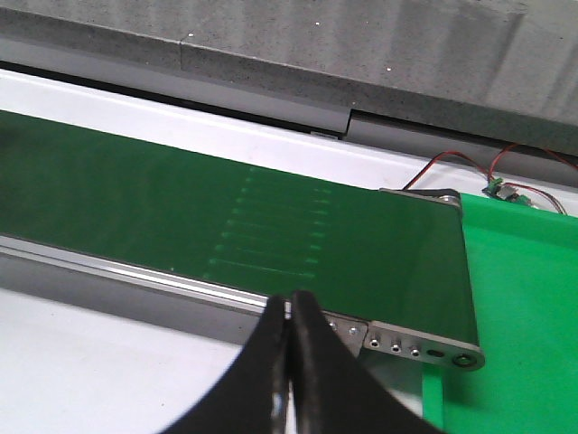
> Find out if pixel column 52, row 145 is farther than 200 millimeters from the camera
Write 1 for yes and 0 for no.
1
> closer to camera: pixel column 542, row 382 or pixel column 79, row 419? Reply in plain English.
Should be pixel column 79, row 419.
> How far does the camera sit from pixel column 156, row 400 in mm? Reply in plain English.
The depth is 316 millimeters.
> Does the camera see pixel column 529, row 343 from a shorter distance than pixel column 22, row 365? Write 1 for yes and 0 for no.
0
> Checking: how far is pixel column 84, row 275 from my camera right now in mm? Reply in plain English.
That's 327 millimeters.
